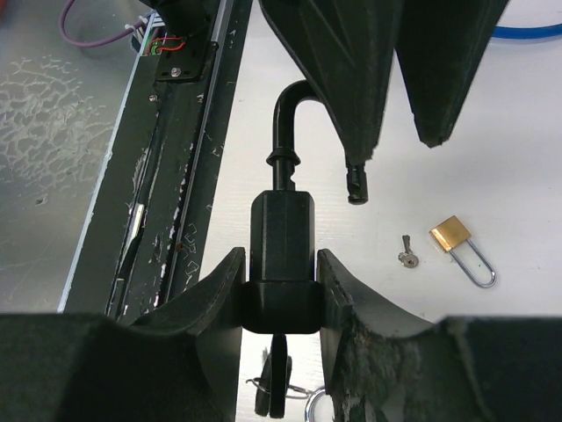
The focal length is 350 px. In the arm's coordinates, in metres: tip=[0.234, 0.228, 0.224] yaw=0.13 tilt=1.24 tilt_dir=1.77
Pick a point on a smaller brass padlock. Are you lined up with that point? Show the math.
Smaller brass padlock: at (451, 233)
Spot straight below the gripper: (282, 257)
Offset right in the picture ≈ 0.126 m
Offset up in the picture ≈ 0.066 m
Picture right, in the arm's axes = (cos(yaw), sin(yaw)) = (cos(0.13), sin(0.13)) = (0.992, 0.130)
Picture up, in the arm's axes = (-sin(yaw), cos(yaw)) = (-0.130, 0.992)
Move = offset right × picture right + offset up × picture up = 0.126 × (0.992, 0.130) + 0.066 × (-0.130, 0.992) = (0.116, 0.082) m
Target = tip + move = (0.234, 0.228) + (0.116, 0.082) = (0.350, 0.310) m
Length of the move = √(0.116² + 0.082²) = 0.142 m
Lined up (within 0.02 m)? 0.142 ≥ 0.02, so no
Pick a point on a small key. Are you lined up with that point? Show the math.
Small key: at (407, 257)
Spot straight below the gripper: (282, 257)
Offset right in the picture ≈ 0.083 m
Offset up in the picture ≈ 0.047 m
Picture right, in the arm's axes = (cos(yaw), sin(yaw)) = (cos(0.13), sin(0.13)) = (0.992, 0.130)
Picture up, in the arm's axes = (-sin(yaw), cos(yaw)) = (-0.130, 0.992)
Move = offset right × picture right + offset up × picture up = 0.083 × (0.992, 0.130) + 0.047 × (-0.130, 0.992) = (0.076, 0.057) m
Target = tip + move = (0.234, 0.228) + (0.076, 0.057) = (0.310, 0.285) m
Length of the move = √(0.076² + 0.057²) = 0.095 m
Lined up (within 0.02 m)? 0.095 ≥ 0.02, so no
